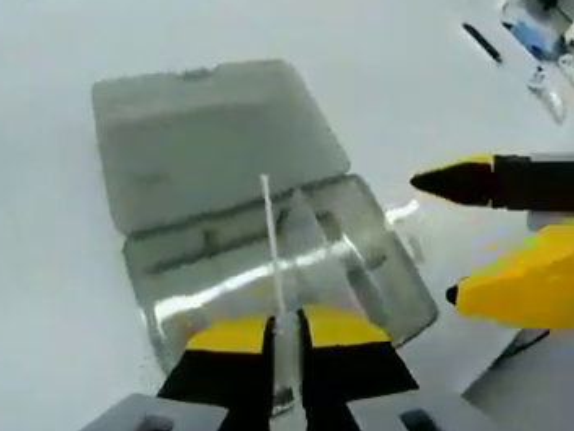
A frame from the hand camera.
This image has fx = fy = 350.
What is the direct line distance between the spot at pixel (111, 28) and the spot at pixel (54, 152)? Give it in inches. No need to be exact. 7
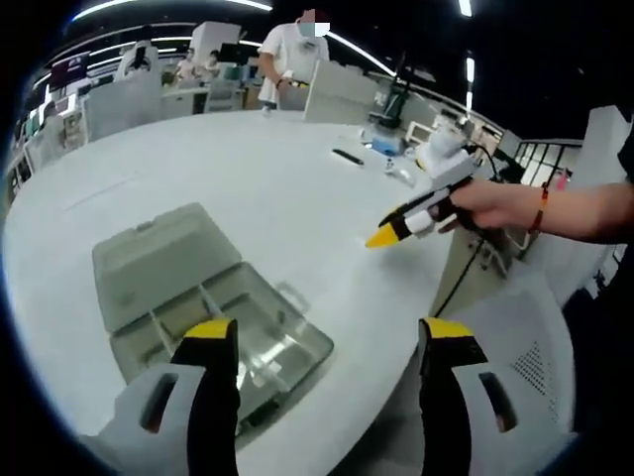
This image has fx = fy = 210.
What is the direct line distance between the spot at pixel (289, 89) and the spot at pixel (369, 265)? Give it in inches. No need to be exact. 55
